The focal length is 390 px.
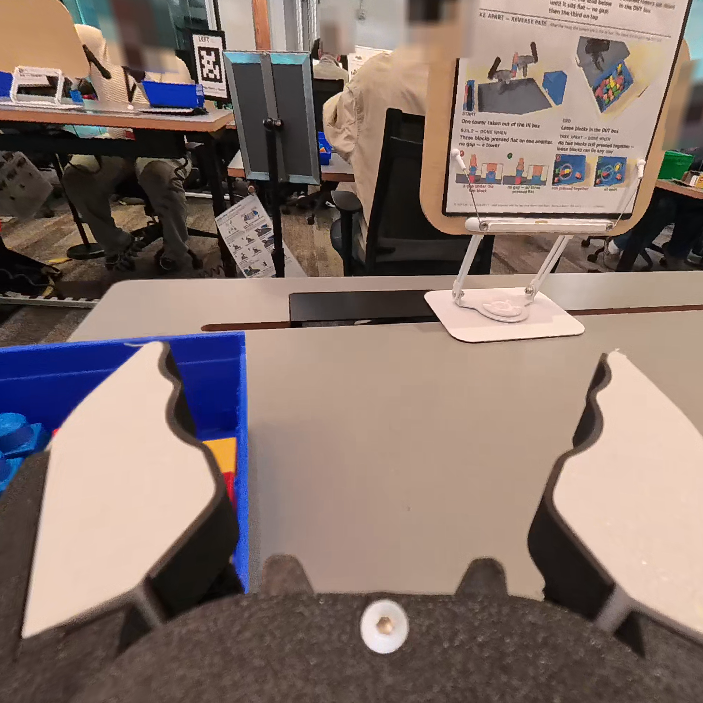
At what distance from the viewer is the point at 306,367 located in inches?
19.04

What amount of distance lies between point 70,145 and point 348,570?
74.21 inches

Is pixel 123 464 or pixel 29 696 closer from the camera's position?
pixel 29 696

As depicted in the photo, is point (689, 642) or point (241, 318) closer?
point (689, 642)

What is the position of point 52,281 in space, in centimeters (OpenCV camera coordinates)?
(-162.3, -38.3, 231.3)

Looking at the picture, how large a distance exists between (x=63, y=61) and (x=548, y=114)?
1934 millimetres

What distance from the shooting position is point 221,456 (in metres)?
0.322

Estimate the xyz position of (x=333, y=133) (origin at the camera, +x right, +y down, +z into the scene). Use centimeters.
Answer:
(-5.1, -68.8, 125.6)

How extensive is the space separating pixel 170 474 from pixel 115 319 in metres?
0.572

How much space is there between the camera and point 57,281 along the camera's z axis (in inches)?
94.28

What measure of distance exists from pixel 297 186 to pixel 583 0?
12.201 feet

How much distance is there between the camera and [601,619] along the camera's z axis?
0.184ft

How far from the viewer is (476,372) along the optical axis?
1.578 ft

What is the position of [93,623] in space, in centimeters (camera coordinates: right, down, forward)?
(-3.5, 3.7, 5.6)

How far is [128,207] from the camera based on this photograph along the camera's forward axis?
3725mm

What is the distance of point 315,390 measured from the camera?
447mm

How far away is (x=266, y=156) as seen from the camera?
1.163m

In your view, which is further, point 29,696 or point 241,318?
point 241,318

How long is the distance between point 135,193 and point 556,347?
2.559 m

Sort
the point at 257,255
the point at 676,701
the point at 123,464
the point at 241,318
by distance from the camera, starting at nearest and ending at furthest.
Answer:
the point at 676,701
the point at 123,464
the point at 241,318
the point at 257,255

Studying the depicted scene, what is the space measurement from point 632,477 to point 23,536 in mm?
106

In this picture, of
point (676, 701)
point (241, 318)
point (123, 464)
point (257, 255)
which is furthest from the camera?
point (257, 255)

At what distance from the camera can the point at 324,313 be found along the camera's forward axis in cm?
60.1
